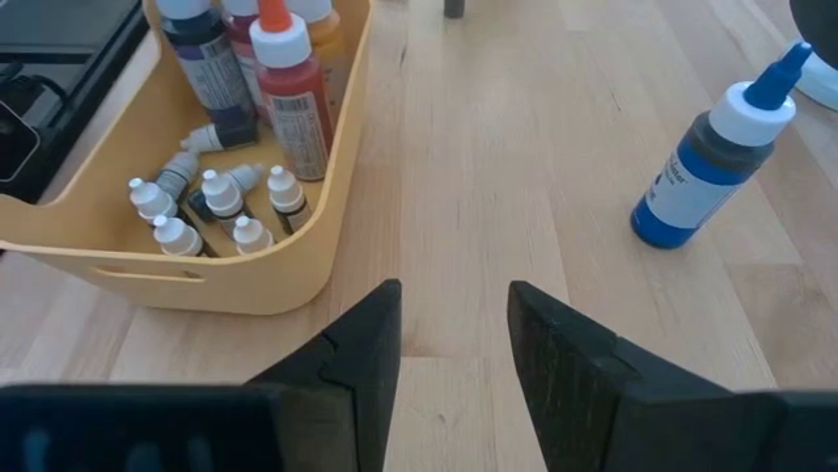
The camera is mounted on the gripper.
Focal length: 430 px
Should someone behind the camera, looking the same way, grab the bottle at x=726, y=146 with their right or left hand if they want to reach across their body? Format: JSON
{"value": "left"}
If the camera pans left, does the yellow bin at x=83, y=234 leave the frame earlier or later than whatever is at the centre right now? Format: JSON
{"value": "later"}
